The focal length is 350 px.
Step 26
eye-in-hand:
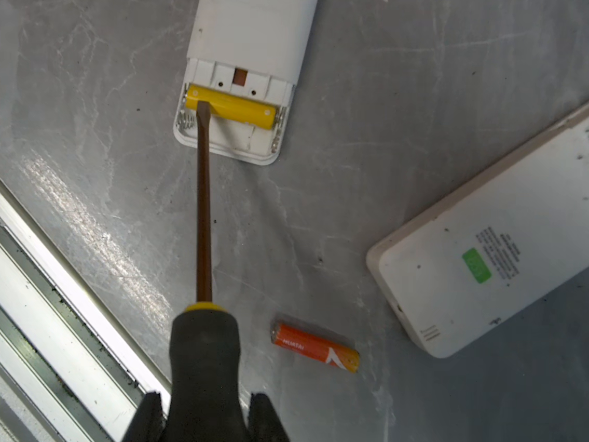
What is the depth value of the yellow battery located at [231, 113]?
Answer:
That's 16.1cm.
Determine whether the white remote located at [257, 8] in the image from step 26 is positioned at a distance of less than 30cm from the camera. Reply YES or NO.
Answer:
YES
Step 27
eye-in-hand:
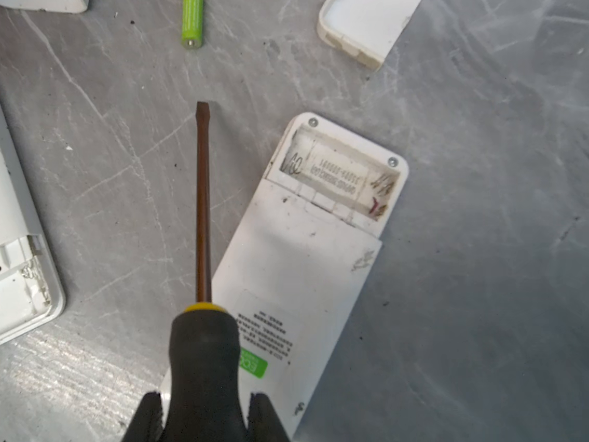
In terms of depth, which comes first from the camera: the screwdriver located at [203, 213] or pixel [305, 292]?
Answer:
The screwdriver located at [203, 213] is closer.
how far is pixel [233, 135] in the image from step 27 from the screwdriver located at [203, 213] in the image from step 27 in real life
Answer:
I get 5.6cm.
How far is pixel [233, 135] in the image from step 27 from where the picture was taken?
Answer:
Somewhere near 16.6cm.
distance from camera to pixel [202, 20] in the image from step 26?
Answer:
Its depth is about 15.4cm.
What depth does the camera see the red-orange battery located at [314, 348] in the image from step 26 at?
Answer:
Roughly 17.8cm.
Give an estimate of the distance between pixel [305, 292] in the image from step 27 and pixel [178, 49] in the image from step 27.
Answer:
That's roughly 12.5cm.
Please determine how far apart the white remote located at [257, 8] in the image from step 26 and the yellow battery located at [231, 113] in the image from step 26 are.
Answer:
4.6cm
